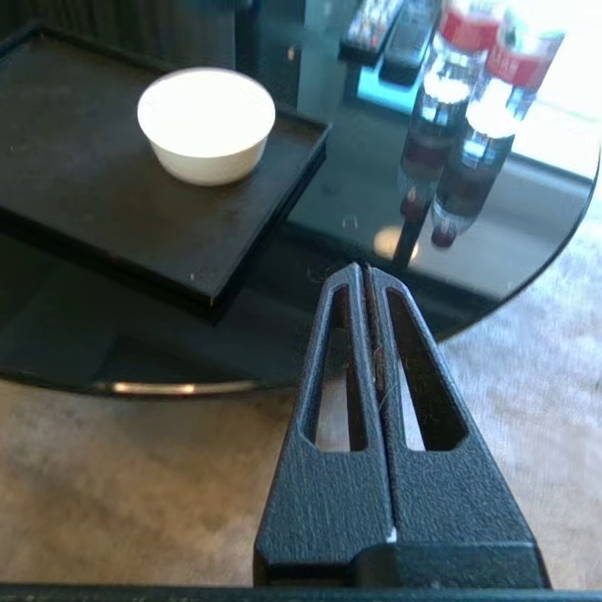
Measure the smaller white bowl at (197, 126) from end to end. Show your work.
Real size ≈ 11.4 cm
Edge pixels: (140, 126), (272, 126)
Size in pixels = 272 − 140 = 132 px
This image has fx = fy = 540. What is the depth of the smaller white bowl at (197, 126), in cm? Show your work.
Depth = focal length × real size / size in pixels = 540 × 11.4 / 132 = 46.6 cm
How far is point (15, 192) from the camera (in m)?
0.444
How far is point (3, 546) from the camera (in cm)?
67.7
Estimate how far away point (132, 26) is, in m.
0.626
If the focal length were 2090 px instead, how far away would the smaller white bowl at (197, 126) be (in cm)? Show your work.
Depth = focal length × real size / size in pixels = 2090 × 11.4 / 132 = 180.5 cm
